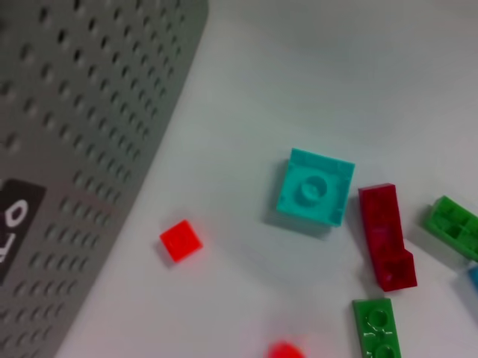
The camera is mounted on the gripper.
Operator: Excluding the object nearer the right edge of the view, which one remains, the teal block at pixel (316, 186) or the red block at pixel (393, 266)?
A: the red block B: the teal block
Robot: B
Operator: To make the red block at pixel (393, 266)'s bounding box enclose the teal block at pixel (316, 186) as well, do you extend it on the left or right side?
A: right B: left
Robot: B
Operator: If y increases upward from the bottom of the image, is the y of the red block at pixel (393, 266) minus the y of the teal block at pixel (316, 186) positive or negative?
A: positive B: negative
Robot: B
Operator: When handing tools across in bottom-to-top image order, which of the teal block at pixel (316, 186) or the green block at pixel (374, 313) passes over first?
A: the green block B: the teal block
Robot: A
